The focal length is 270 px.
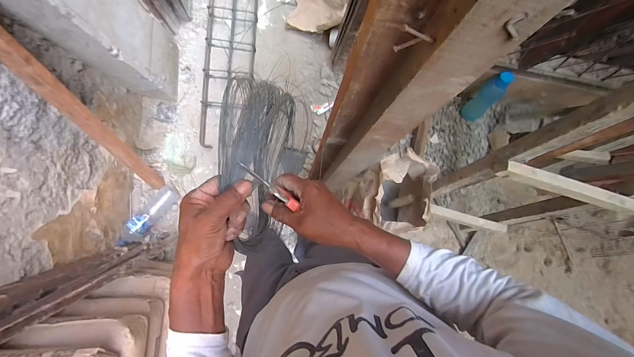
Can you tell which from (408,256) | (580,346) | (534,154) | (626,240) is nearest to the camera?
(580,346)

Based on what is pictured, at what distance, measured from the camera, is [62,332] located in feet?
2.207

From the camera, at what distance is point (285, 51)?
137.6 cm

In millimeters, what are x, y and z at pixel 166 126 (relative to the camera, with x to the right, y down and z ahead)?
(-735, -252, 1332)

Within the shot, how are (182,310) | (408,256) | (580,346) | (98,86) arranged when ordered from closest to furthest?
(580,346)
(182,310)
(408,256)
(98,86)

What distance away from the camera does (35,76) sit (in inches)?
27.71

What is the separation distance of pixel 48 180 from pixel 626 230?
218.8 cm

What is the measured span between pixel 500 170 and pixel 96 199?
140.9cm

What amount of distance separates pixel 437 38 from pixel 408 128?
172 mm

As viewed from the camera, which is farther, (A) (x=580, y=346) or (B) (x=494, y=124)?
(B) (x=494, y=124)

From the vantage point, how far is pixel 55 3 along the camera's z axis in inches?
24.98

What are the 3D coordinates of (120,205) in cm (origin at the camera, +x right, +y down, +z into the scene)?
(-87.6, 12.0, 121.5)

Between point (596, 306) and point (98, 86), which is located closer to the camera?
point (98, 86)

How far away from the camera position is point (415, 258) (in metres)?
0.373

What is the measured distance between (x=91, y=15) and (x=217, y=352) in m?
0.926

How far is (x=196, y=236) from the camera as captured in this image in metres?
0.307

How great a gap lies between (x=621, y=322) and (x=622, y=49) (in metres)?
1.161

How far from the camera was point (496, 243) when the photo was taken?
1388mm

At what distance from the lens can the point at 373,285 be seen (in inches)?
15.50

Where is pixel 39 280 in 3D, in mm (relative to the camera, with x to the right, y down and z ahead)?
(-799, 295, 786)

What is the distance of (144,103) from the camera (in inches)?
50.78

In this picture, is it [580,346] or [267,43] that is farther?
[267,43]

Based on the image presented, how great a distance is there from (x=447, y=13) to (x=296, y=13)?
4.618 feet
